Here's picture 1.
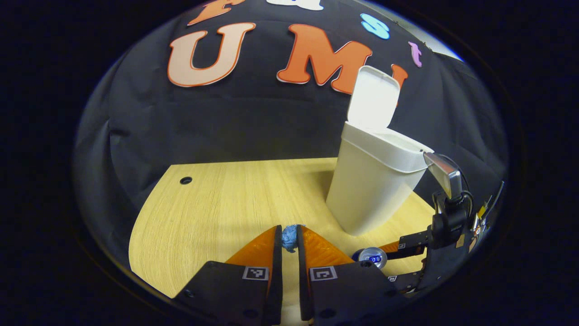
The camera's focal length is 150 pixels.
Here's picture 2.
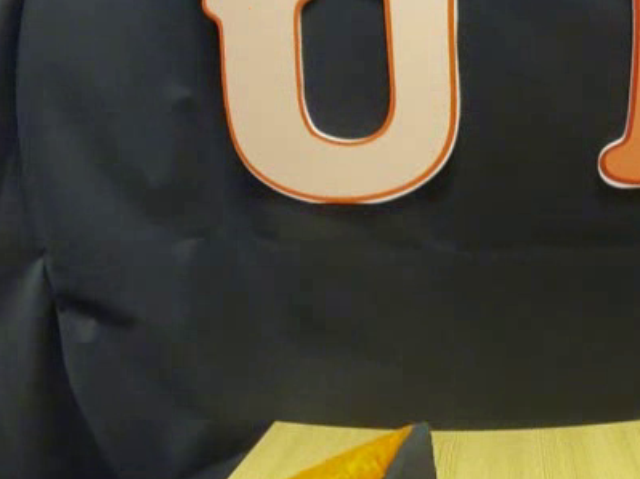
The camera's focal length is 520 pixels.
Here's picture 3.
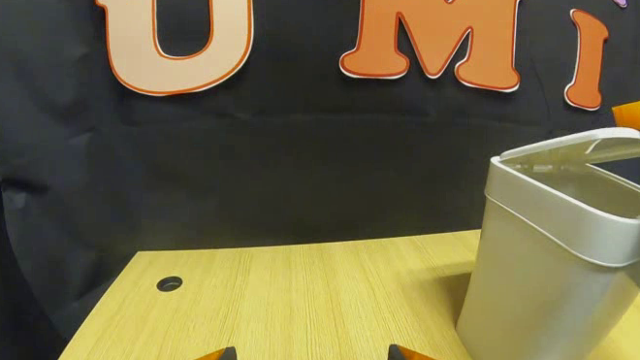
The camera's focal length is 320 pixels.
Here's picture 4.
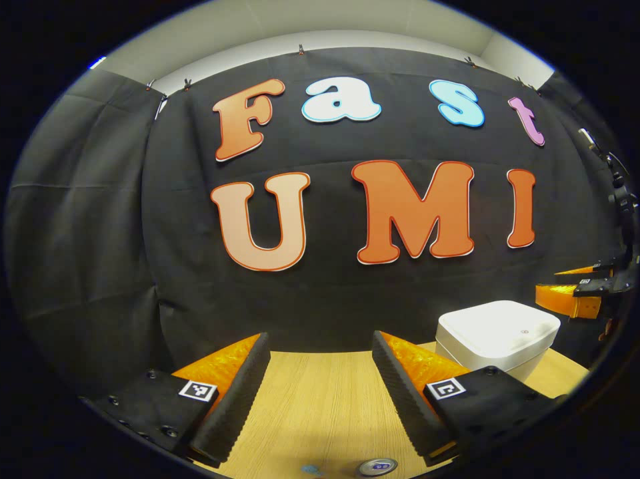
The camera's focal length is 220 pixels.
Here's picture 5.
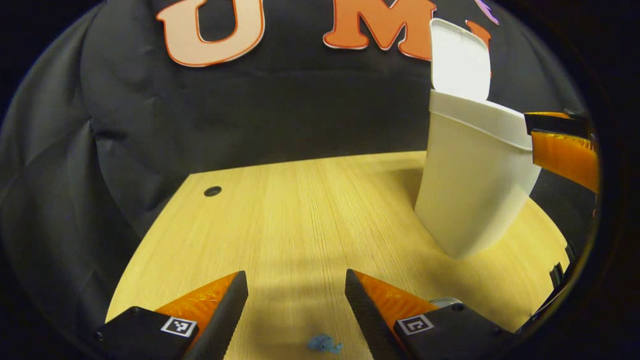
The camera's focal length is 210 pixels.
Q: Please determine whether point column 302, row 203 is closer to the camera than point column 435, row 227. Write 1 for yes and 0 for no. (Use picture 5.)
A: 0
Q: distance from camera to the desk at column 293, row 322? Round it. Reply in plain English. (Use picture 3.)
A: I'd estimate 43 cm.
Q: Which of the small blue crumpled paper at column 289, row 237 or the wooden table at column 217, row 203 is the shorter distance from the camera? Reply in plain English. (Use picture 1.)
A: It's the small blue crumpled paper.
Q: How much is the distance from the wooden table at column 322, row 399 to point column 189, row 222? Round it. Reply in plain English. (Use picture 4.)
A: Close to 71 cm.
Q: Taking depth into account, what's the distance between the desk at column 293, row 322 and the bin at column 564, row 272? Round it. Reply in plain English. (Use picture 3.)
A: roughly 38 cm
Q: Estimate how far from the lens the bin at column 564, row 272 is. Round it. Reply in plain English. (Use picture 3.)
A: Estimated at 19 cm.
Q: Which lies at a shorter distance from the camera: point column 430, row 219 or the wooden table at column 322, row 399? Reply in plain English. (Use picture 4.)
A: The wooden table at column 322, row 399 sits closer.
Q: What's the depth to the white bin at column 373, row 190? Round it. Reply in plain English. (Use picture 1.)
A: It's about 23 cm away.
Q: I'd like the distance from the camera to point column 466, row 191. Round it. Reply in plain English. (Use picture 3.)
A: It's about 55 cm away.
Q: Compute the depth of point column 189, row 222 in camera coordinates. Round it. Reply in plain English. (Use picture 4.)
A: The depth is 61 cm.
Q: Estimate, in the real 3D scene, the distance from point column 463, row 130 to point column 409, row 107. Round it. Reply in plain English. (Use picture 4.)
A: The distance is about 20 cm.
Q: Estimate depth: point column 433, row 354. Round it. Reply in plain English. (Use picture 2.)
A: It's 52 cm away.
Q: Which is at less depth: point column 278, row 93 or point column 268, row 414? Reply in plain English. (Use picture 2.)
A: Point column 278, row 93 is the nearer one.
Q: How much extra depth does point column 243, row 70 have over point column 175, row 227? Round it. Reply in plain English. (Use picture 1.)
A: It's 7 cm deeper.
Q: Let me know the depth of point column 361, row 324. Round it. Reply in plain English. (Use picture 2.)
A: Around 53 cm.
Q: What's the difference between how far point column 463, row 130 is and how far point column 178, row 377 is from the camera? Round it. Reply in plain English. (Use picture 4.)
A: 42 cm farther.
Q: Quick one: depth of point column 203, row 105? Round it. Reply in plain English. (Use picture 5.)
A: Somewhere near 44 cm.
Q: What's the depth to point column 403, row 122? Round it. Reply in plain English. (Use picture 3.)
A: 49 cm.
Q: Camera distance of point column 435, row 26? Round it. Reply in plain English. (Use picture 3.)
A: Point column 435, row 26 sits about 41 cm away.
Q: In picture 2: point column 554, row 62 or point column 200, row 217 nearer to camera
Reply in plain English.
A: It looks like point column 554, row 62 is nearer.
